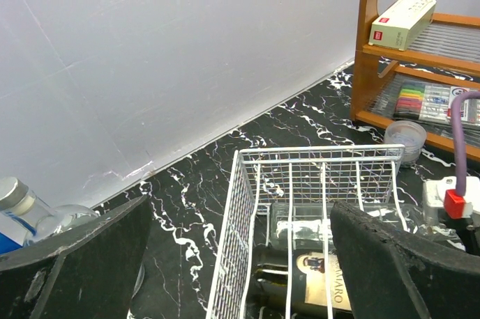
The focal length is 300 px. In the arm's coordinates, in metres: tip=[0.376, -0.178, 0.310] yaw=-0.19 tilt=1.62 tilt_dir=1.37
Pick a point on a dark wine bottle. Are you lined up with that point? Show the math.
Dark wine bottle: pixel (270, 278)
Going straight down, the gripper lands: below the picture
Gap right in the picture ≈ -0.004 m
Gap up in the picture ≈ 0.051 m
Picture right, in the arm's axes = (cos(yaw), sin(yaw)) = (cos(-0.19), sin(-0.19)) = (0.982, -0.189)
Picture up, in the arm's axes = (-sin(yaw), cos(yaw)) = (0.189, 0.982)
Move = gap right * picture right + gap up * picture up = -0.004 * (0.982, -0.189) + 0.051 * (0.189, 0.982) = (0.006, 0.051) m
Goal = tip + move = (0.376, -0.178) + (0.006, 0.051) = (0.382, -0.127) m
Distance to move = sqrt(0.006^2 + 0.051^2) = 0.051 m
Lined up (within 0.02 m)? 0.051 >= 0.02, so no
